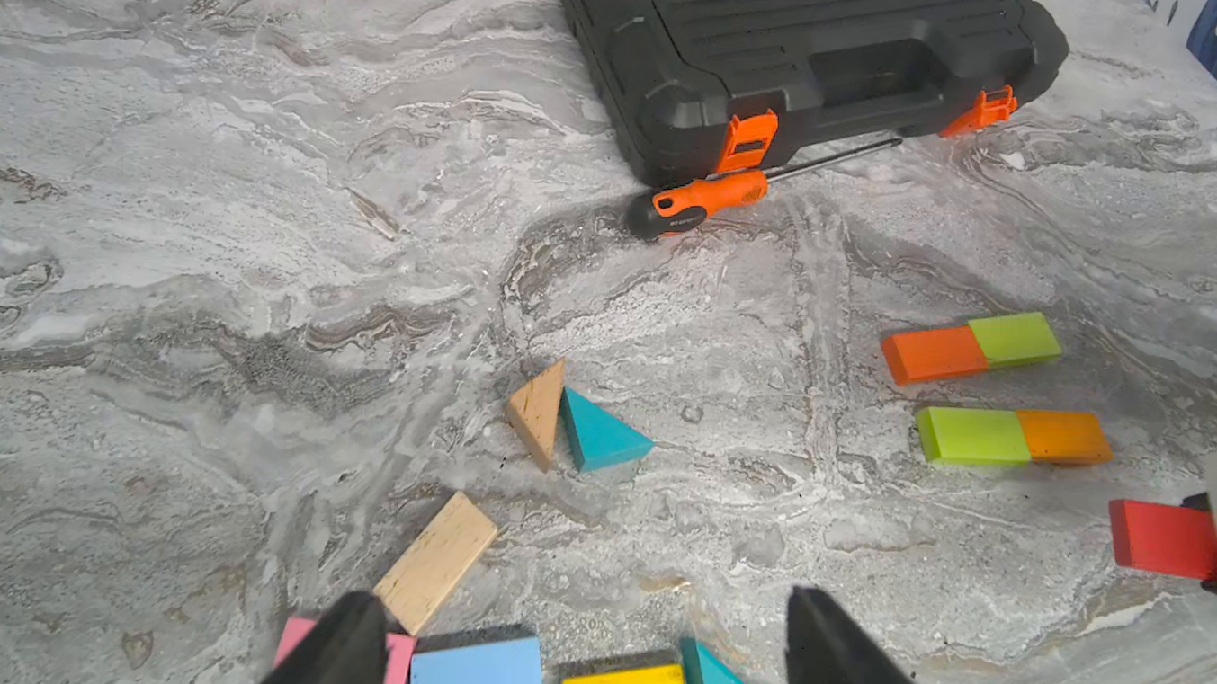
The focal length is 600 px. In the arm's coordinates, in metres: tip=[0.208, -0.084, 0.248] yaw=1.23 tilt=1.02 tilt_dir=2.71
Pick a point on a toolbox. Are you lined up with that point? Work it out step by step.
Toolbox: at (795, 17)
Spot straight below the gripper: (523, 655)
Offset right in the image ~ 0.176 m
Offset up in the image ~ 0.380 m
Image right, in the arm's axes = (cos(yaw), sin(yaw)) = (cos(1.23), sin(1.23)) = (0.334, 0.942)
Image up, in the arm's axes = (-sin(yaw), cos(yaw)) = (-0.942, 0.334)
Move = offset right * image right + offset up * image up = 0.176 * (0.334, 0.942) + 0.380 * (-0.942, 0.334) = (-0.299, 0.293) m
New position = tip + move = (0.208, -0.084) + (-0.299, 0.293) = (-0.091, 0.209) m
Distance to move = sqrt((-0.299)**2 + 0.293**2) = 0.419 m
Lined up (within 0.02 m)? 0.419 >= 0.02, so no
